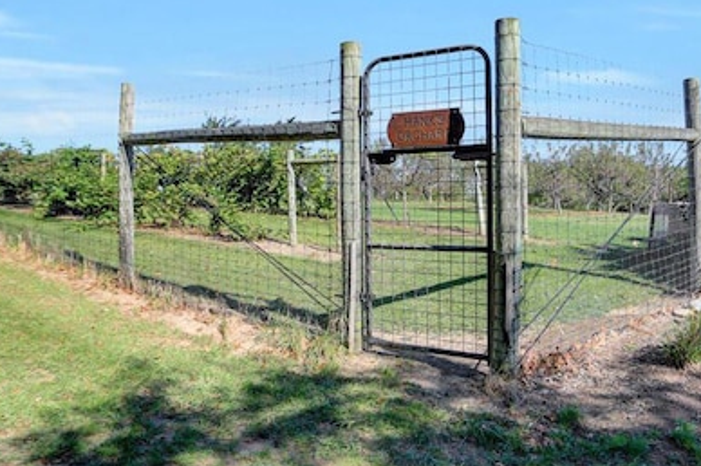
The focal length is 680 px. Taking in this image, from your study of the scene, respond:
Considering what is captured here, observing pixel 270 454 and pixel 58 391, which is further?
pixel 58 391

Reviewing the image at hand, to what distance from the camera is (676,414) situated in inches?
169

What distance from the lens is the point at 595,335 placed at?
628 centimetres

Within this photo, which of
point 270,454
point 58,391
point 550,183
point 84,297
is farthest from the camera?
point 550,183

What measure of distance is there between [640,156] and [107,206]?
11178 millimetres

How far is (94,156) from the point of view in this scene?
19.0 m

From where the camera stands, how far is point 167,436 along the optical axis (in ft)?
13.8

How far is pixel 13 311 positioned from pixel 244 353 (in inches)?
117

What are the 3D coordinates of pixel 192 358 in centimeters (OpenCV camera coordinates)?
(-130, 104, 584)

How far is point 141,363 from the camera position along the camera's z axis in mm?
5714

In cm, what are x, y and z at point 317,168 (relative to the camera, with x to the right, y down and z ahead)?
(-73, -145, 1530)

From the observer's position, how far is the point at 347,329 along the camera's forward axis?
5.89m

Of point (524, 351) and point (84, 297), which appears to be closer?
point (524, 351)

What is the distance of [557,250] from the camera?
12.9m

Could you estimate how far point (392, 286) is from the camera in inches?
375

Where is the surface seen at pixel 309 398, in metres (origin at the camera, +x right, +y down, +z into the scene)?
(-0.27, 1.14, 4.80)

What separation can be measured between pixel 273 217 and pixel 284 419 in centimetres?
1138

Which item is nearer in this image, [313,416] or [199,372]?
[313,416]

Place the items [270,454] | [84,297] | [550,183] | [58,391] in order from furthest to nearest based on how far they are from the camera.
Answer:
1. [550,183]
2. [84,297]
3. [58,391]
4. [270,454]

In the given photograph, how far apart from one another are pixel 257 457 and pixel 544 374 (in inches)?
91.2

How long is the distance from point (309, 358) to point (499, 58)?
2793 millimetres

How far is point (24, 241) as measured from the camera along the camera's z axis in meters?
11.4

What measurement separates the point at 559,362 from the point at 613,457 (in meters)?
1.43
